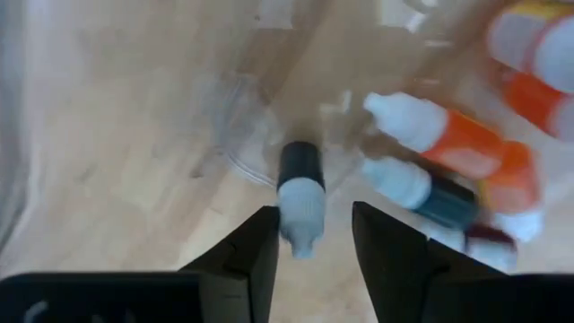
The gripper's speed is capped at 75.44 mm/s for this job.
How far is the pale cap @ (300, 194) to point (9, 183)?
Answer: Estimated: 17.5 cm.
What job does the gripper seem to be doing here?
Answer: Picking up a small bottle
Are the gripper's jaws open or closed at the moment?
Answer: Open
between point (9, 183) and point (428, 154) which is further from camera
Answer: That would be point (9, 183).
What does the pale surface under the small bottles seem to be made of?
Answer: Possibly wood
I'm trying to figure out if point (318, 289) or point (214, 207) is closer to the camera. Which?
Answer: Pretty sure it's point (214, 207).
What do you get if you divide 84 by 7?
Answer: Twelve
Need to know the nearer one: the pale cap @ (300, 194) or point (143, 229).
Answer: The pale cap @ (300, 194), by the look of it.
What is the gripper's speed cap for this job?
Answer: The gripper's speed is capped at 75.44 mm/s.
